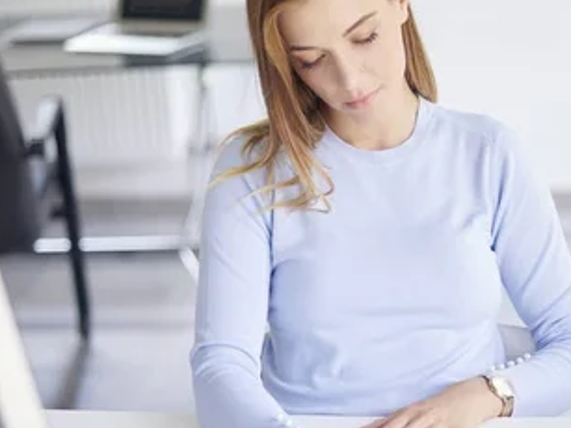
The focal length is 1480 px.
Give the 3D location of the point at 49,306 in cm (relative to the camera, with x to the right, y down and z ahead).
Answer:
(-64, 25, 406)

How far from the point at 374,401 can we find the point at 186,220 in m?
2.71

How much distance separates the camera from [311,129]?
1724 millimetres

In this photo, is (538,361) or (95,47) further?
(95,47)

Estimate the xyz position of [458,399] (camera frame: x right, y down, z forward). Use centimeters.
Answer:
(18, 19, 149)

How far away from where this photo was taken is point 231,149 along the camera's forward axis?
5.68ft

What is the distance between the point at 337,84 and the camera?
1.65 m

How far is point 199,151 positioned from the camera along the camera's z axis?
4.73m

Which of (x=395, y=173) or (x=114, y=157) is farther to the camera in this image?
(x=114, y=157)

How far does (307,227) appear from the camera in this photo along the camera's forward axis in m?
1.70

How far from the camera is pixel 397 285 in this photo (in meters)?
1.69

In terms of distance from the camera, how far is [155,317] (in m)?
3.90

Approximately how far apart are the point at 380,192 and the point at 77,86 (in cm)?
314

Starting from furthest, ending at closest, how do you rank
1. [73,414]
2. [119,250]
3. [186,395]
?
[119,250]
[186,395]
[73,414]

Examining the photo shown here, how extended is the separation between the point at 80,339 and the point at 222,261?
7.16ft

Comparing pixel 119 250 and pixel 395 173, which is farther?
pixel 119 250

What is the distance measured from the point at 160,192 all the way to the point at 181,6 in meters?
1.19

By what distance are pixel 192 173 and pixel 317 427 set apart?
329cm

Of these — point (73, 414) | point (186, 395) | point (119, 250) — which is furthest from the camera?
point (119, 250)

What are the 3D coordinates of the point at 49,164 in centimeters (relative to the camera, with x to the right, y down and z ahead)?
(-56, -12, 356)

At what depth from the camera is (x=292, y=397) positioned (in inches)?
67.8

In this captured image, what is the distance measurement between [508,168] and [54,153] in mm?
2354

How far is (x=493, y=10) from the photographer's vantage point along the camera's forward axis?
4453mm
